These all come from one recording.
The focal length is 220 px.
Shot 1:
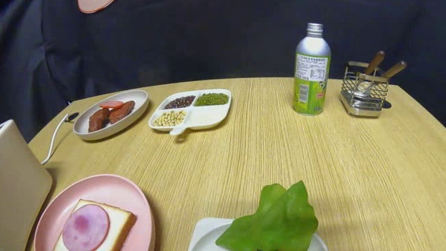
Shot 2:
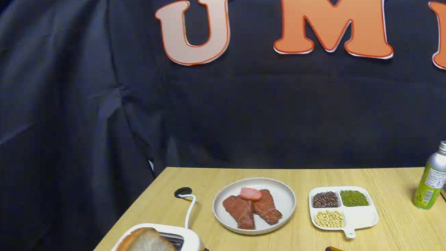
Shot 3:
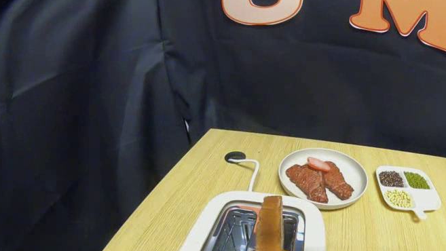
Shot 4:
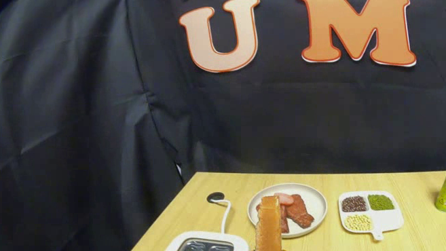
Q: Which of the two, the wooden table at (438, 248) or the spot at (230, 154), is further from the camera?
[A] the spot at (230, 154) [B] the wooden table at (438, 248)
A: A
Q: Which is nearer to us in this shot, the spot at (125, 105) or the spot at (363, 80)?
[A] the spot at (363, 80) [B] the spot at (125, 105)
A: A
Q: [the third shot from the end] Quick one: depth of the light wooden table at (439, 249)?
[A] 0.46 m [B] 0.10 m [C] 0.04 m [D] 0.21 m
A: D
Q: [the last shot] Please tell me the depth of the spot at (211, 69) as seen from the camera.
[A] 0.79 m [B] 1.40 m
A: A
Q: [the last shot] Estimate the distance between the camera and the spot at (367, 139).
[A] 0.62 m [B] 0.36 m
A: A
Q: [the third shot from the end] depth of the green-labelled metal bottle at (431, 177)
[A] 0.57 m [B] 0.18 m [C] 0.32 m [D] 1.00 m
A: C
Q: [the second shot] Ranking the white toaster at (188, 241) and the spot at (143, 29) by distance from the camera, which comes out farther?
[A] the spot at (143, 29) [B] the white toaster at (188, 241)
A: A
